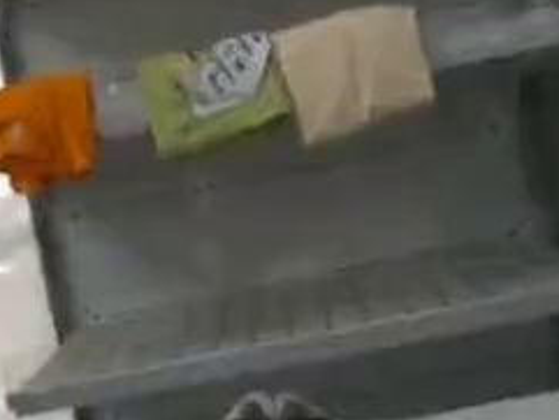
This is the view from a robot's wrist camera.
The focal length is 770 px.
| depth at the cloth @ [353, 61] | 103.5 centimeters |
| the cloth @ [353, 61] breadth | 18.4 centimeters |
